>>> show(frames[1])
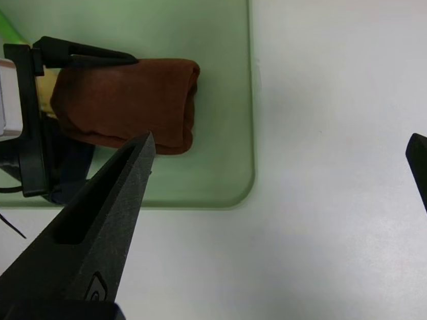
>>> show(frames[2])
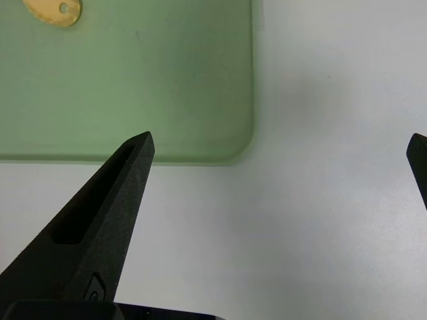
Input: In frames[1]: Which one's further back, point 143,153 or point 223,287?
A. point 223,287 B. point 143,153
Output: A.
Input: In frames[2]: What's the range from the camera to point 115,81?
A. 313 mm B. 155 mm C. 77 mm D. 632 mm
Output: A.
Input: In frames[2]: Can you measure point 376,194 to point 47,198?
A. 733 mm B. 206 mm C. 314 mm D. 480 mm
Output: C.
